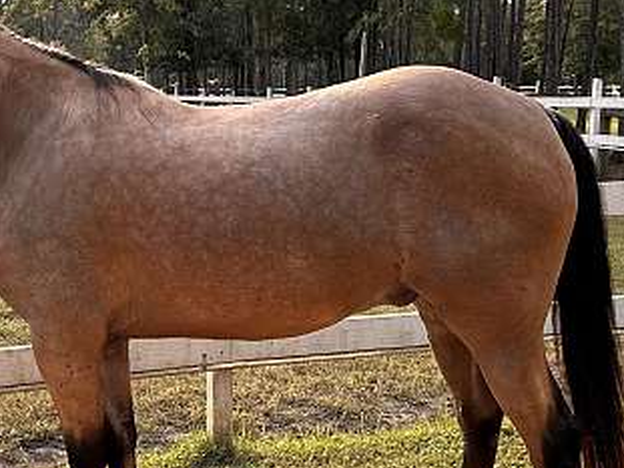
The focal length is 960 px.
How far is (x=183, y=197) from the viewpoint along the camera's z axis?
2867 mm

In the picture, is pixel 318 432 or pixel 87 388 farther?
pixel 318 432

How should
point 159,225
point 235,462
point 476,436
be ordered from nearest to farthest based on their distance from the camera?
point 159,225 < point 476,436 < point 235,462

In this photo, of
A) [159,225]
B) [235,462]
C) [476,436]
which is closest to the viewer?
[159,225]

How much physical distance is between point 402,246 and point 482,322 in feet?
1.04

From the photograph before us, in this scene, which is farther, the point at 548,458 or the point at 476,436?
the point at 476,436

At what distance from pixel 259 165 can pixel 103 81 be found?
0.63m

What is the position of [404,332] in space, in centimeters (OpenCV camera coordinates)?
(44, 48, 473)

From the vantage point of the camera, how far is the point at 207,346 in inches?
170

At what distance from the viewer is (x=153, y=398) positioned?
532cm

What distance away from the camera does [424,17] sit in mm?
28205

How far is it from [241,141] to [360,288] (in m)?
0.57

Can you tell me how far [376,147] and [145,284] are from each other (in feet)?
2.63

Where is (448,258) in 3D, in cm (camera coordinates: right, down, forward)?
(39, 7, 283)

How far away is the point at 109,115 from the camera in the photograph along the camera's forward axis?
300 cm

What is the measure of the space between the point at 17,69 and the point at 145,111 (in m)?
0.44

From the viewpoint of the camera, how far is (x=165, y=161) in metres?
2.90

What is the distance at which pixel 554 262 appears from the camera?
2.95 meters

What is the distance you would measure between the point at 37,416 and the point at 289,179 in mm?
2759

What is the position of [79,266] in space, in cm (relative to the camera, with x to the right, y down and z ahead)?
(-69, 10, 283)

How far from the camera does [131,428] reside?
3251mm

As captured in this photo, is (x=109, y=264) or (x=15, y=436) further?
(x=15, y=436)

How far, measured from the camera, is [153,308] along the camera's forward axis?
295cm
